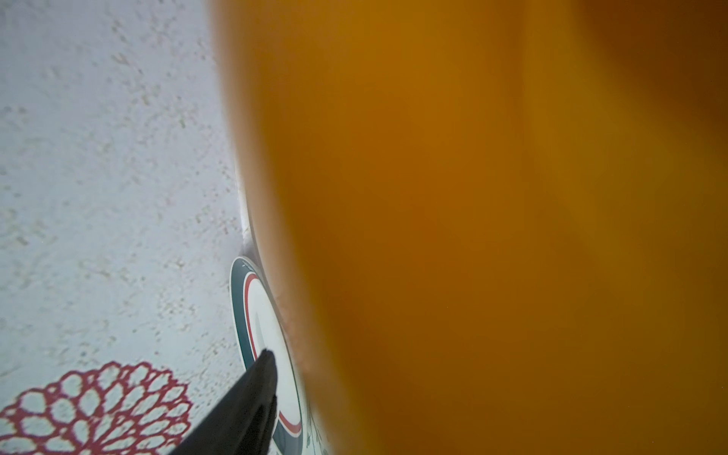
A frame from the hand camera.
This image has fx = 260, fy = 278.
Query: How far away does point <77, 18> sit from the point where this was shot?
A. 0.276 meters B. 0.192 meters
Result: B
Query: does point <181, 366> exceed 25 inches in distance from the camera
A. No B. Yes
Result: A
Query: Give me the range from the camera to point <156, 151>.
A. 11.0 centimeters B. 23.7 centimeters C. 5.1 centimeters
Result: B
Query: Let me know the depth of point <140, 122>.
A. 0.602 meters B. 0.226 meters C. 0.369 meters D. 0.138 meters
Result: B
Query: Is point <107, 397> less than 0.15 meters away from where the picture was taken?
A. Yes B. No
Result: B
